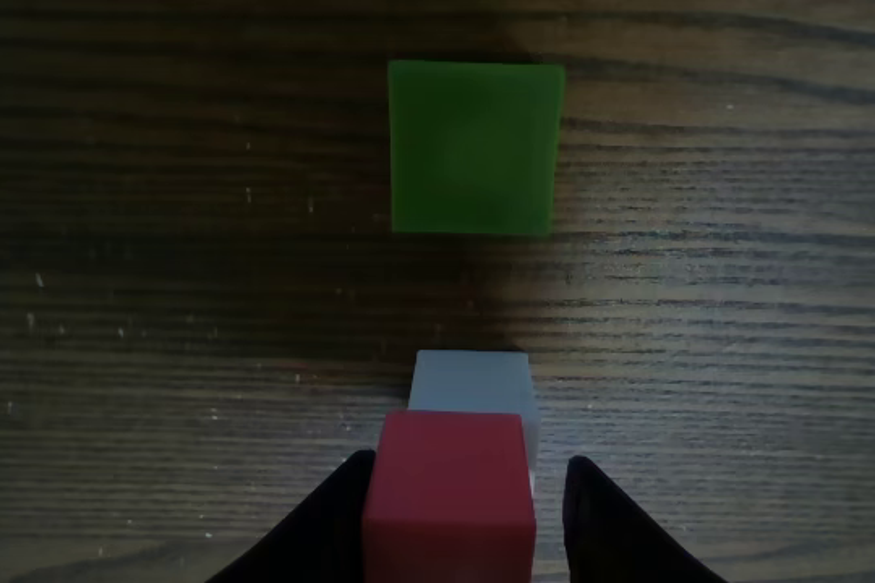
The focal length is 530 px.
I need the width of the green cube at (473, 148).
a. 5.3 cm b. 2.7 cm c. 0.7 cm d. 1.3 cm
b
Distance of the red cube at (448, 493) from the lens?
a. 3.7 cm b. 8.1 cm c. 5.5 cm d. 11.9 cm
b
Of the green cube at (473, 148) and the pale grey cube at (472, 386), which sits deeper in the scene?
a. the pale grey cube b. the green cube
a
